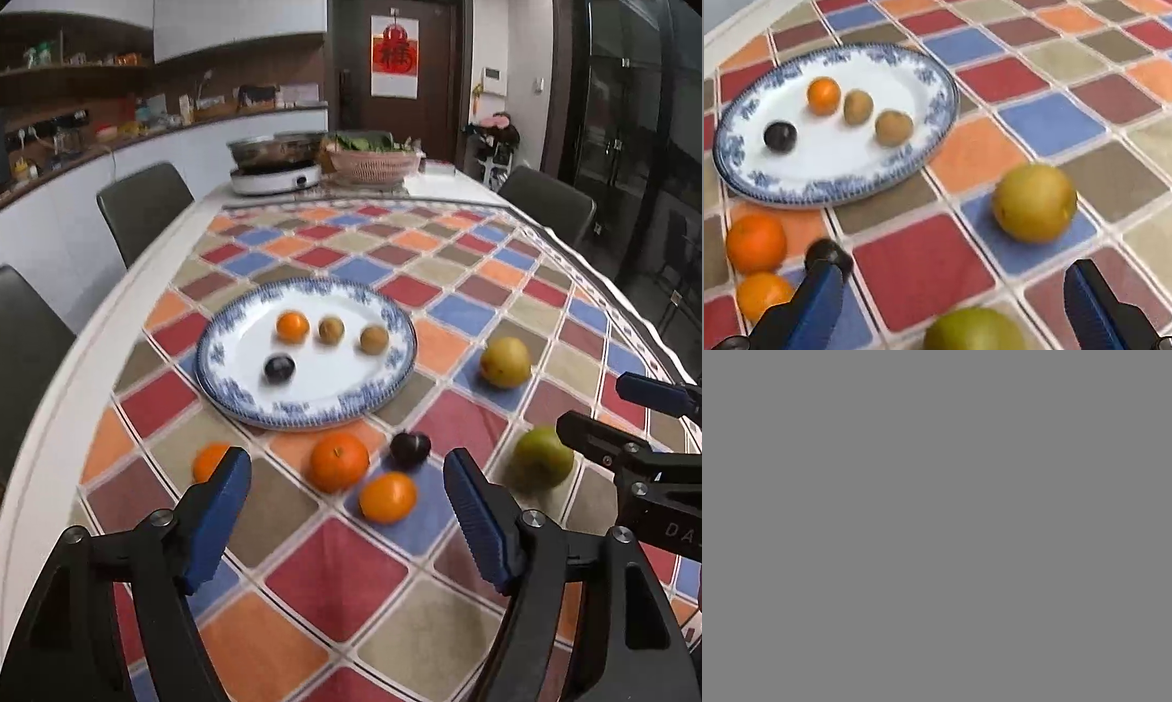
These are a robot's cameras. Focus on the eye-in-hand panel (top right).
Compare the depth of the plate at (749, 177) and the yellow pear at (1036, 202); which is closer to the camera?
the yellow pear
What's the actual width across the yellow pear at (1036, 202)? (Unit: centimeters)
~5.0 centimeters
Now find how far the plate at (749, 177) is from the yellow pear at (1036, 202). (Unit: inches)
~8.3 inches
